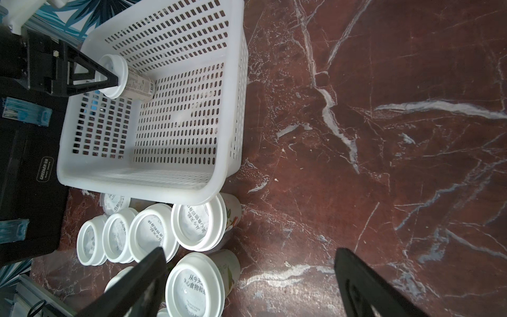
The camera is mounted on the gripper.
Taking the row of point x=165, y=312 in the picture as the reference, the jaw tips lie above it.
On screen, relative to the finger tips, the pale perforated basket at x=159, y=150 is higher.
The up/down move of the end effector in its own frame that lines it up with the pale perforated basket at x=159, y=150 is 0.060 metres down.
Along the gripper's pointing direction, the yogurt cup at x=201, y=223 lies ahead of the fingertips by 0.095 metres.
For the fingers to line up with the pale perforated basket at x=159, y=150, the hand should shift 0.180 metres left.
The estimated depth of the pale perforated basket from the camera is 0.351 metres.
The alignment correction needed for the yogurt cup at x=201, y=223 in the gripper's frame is 0.059 metres left and 0.076 metres down.
